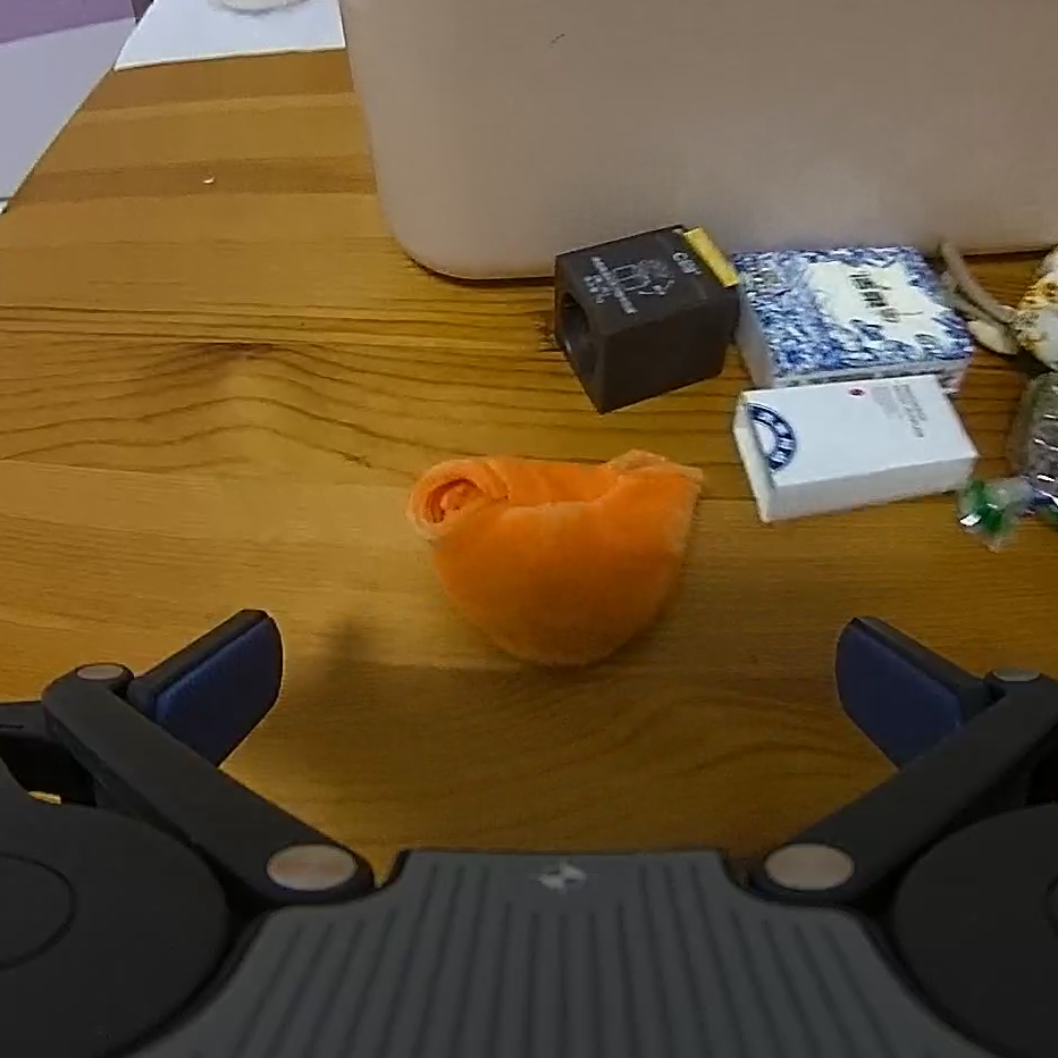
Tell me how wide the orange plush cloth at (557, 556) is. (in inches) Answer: 2.1in
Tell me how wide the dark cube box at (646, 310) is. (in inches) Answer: 2.1in
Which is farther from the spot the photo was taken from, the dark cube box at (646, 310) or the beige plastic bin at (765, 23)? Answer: the dark cube box
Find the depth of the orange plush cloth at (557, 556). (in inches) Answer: 7.0in
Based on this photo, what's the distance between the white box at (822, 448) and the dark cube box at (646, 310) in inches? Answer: 2.2in
